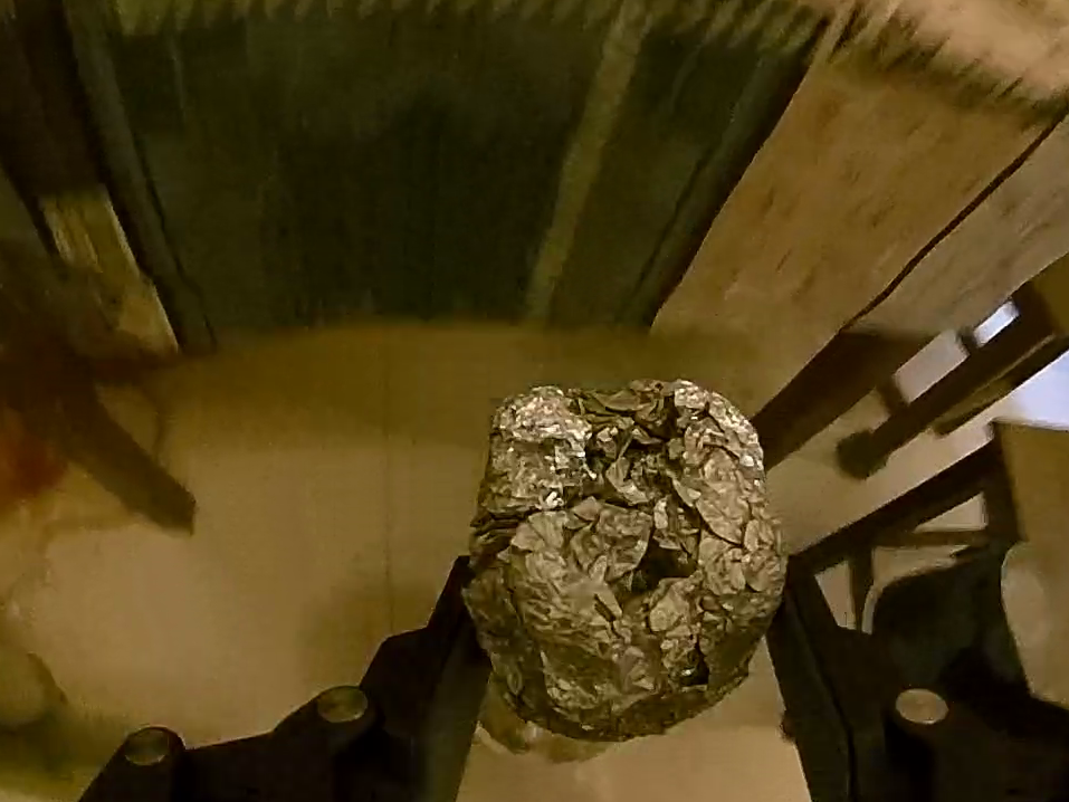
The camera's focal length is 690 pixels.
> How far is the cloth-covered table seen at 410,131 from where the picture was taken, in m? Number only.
0.209
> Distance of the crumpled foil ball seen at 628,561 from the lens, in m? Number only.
0.096
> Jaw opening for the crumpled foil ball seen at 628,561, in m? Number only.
0.049
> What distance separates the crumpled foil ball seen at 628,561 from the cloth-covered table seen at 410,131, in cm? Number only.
17.6
